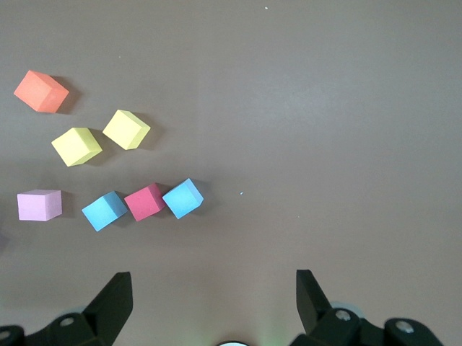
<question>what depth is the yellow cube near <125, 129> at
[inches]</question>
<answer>~23.0 in</answer>
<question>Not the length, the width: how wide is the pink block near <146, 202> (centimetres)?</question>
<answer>~7.3 cm</answer>
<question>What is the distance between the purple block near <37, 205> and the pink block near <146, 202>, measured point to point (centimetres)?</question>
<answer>~24.5 cm</answer>
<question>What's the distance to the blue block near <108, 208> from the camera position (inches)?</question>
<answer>~24.1 in</answer>
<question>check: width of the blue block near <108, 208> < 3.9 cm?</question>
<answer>no</answer>
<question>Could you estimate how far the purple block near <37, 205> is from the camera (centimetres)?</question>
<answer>~61.2 cm</answer>
